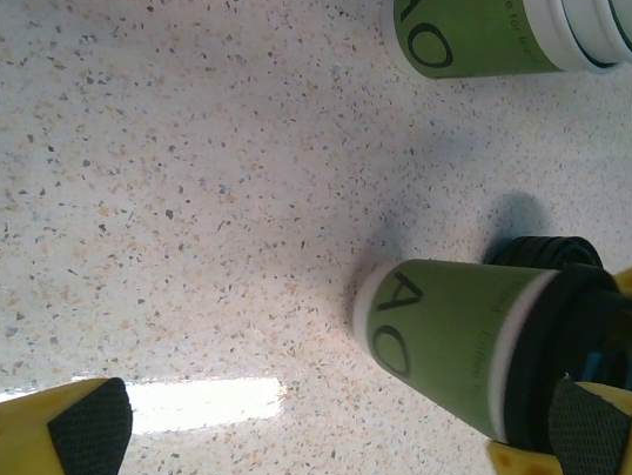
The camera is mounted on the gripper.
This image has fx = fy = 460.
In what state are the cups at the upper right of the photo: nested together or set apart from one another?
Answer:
Nested together
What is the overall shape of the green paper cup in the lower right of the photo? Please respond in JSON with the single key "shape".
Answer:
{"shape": "tapered cylinder"}
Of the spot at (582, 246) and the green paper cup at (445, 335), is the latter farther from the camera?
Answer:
no
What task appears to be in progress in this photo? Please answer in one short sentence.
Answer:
A black lid appears to be being fitted onto a green paper cup.
